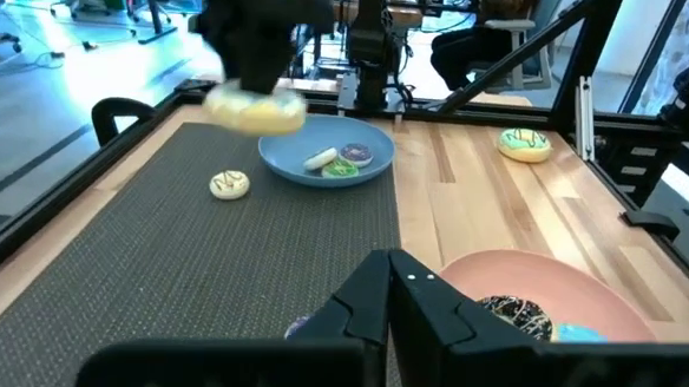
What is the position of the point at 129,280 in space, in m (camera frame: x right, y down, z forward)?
(-0.208, 0.084, 0.373)

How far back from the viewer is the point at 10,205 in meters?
1.888

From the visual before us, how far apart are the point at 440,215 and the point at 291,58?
27.3 cm

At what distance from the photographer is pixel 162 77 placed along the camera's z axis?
3520 millimetres

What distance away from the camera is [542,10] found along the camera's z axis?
2287 mm

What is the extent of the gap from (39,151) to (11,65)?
76.31 inches

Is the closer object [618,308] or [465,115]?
[618,308]

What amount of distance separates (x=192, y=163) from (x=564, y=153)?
62.0cm

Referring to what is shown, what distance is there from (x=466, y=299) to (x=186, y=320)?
32.2 centimetres

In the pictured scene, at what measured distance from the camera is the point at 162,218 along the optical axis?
455mm

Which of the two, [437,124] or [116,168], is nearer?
[116,168]

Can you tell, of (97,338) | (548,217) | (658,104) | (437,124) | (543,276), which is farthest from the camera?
(658,104)

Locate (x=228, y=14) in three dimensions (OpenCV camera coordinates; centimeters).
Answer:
(-9.3, -14.4, 31.2)

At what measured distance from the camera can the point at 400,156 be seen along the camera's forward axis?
0.623 m

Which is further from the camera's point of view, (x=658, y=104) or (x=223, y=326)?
(x=658, y=104)

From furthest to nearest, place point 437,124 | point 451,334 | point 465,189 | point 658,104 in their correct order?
point 658,104 → point 437,124 → point 465,189 → point 451,334

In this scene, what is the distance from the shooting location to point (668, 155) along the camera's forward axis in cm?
74.9

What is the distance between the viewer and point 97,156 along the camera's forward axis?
0.549 meters

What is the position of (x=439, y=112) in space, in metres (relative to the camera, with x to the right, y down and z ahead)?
(0.187, -0.158, 0.749)

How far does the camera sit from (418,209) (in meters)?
0.498

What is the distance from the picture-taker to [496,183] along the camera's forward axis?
56.5 cm

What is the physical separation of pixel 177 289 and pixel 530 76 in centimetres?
263.2

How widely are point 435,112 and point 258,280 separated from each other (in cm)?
51.5
